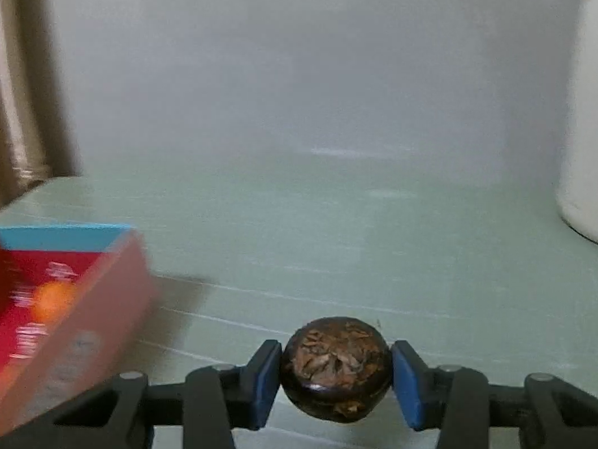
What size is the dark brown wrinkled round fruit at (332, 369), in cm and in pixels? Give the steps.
Actual span ≈ 3.2 cm
Opposite edges: (280, 369), (391, 369)
Span in pixels = 391 - 280 = 111 px
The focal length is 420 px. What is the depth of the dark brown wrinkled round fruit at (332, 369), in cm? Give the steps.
Distance = focal length * actual span / span in pixels = 420 * 3.2 / 111 = 12.1 cm
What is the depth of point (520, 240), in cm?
31.3
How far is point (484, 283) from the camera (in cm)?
26.9
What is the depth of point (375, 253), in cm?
31.2
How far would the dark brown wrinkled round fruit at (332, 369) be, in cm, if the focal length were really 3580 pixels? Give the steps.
Distance = focal length * actual span / span in pixels = 3580 * 3.2 / 111 = 103.2 cm
